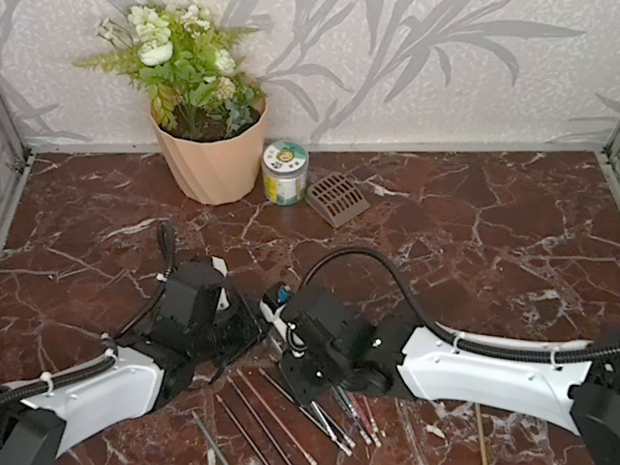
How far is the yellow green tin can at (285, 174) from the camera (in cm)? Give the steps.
Edges: (285, 142), (285, 206)
Actual size ≈ 11.5 cm
Size in pixels = 206 − 142 = 64 px
Focal length ≈ 630 px
Distance from the camera = focal length × actual size / size in pixels = 630 × 11.5 / 64 = 113.2 cm
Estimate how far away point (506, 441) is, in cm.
87.2
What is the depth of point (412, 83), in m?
1.16
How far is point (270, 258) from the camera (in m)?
1.07
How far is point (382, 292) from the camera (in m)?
1.03
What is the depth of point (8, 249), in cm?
108.7
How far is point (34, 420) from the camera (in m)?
0.47
